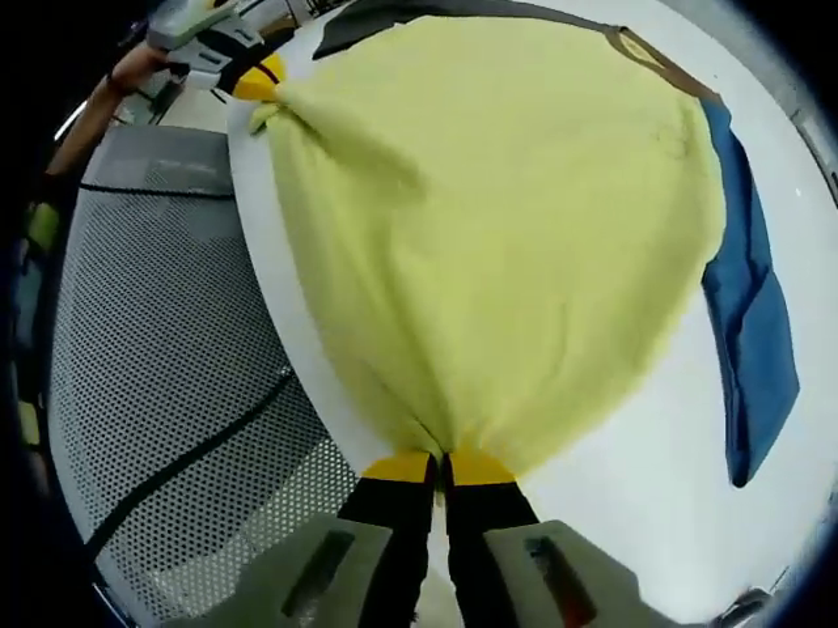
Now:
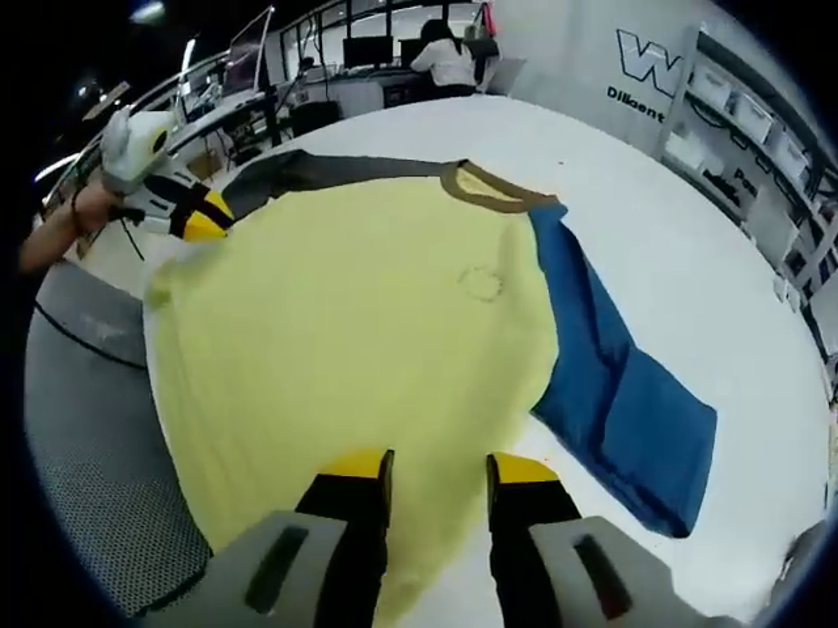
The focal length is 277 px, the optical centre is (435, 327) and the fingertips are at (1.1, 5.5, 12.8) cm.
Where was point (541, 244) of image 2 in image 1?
[714, 132]
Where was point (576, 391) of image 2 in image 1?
[729, 274]
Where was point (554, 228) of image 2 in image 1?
[725, 125]
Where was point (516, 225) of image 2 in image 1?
[692, 105]
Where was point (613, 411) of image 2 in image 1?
[748, 315]
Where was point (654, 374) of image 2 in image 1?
[778, 310]
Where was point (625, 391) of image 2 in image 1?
[759, 306]
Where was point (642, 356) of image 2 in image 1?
[775, 285]
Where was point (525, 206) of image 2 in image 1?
[697, 91]
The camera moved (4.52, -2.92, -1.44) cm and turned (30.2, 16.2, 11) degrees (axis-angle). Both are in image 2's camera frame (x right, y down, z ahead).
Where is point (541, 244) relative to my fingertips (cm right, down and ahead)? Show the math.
Same point in image 1: (714, 132)
Lens distortion: too large to triangulate
Depth by eye: about 21.4 cm
Right of the camera: about 8.9 cm
Down from the camera: about -7.0 cm
Offset = (right, down, depth) - fingertips = (8.9, -7.0, 21.4) - (1.1, 5.5, 12.8) = (7.8, -12.5, 8.6) cm
Between the fingers? no
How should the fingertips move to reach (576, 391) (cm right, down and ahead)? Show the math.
Same point in image 1: (729, 274)
Lens distortion: too large to triangulate
Depth by eye: about 15.3 cm
Right of the camera: about 8.8 cm
Down from the camera: about 4.0 cm
Offset = (right, down, depth) - fingertips = (8.8, 4.0, 15.3) - (1.1, 5.5, 12.8) = (7.7, -1.5, 2.5) cm
Between the fingers? no
